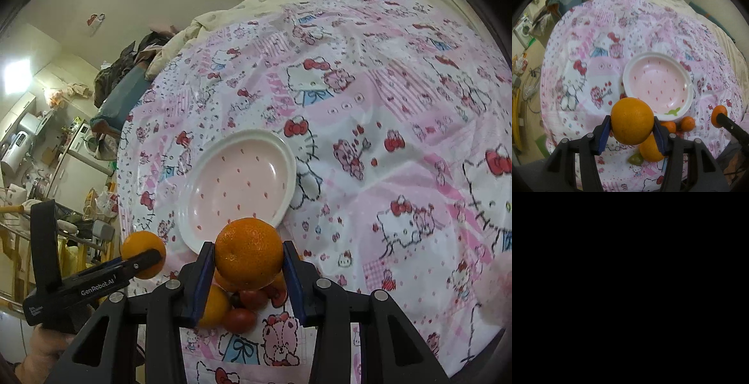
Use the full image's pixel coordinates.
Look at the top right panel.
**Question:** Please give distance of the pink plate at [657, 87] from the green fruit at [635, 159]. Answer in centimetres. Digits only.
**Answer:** 18.7

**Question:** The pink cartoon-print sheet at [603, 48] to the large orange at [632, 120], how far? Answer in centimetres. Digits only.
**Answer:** 23.5

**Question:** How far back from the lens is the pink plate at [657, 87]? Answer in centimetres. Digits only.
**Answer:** 23.9

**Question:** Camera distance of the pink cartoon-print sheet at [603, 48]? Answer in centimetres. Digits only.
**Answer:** 23.8

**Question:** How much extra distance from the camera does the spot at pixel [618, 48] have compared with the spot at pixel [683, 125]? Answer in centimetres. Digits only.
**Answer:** 5.8

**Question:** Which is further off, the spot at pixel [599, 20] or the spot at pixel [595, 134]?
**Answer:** spot at pixel [599, 20]

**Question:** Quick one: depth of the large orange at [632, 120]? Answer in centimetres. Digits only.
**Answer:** 9.0

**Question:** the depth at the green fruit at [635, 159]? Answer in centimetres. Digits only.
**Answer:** 15.2

